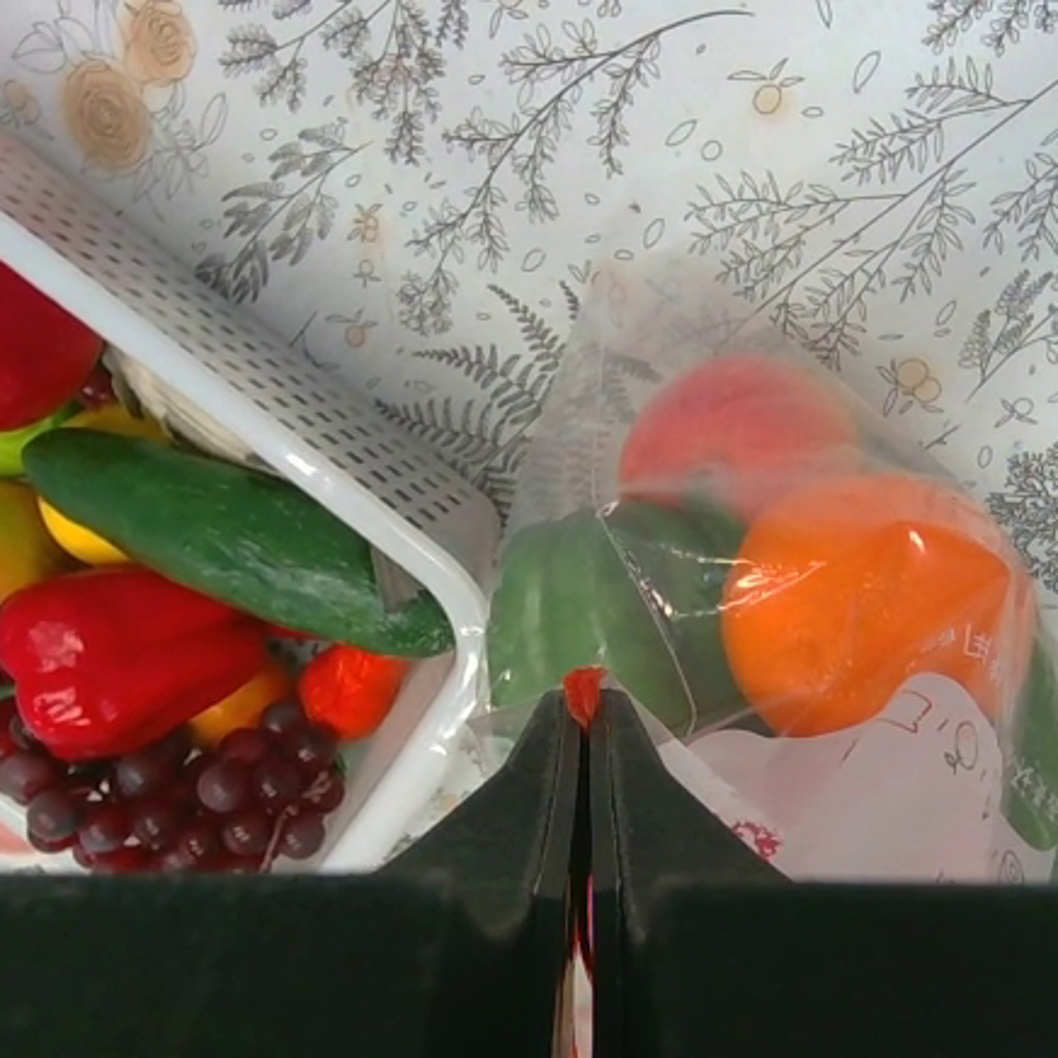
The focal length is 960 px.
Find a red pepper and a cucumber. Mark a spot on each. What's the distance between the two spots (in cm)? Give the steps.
Red pepper: pixel (112, 656), depth ≈ 34.5 cm
Cucumber: pixel (222, 535), depth ≈ 30.1 cm
Gap in the image plane ≈ 7.1 cm
Depth gap = 34.5 - 30.1 = 4.4 cm
Total distance = sqrt(gap in the image plane^2 + depth gap^2) = sqrt(7.1^2 + 4.4^2) = 8.4 cm
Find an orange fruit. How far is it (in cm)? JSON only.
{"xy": [877, 595], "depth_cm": 19.2}
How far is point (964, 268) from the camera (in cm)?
29.5
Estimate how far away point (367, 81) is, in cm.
32.8
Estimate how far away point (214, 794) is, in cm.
37.9
